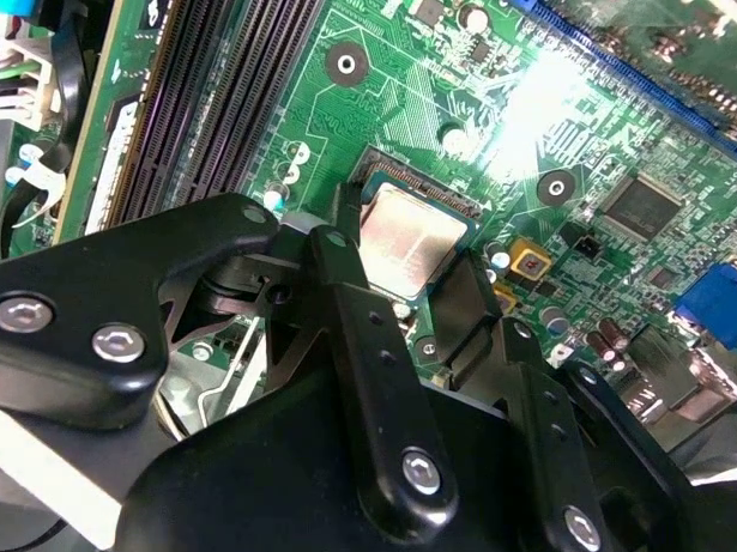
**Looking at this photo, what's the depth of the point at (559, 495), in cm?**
The point at (559, 495) sits about 7.2 centimetres away.

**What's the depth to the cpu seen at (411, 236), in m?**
Roughly 0.149 metres from the viewpoint.

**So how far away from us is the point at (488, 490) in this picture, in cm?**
Estimated at 7.4 centimetres.

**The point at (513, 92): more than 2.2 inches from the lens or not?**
Yes

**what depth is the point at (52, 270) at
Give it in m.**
I'd say 0.068 metres.

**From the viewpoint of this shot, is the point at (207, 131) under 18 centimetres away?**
Yes

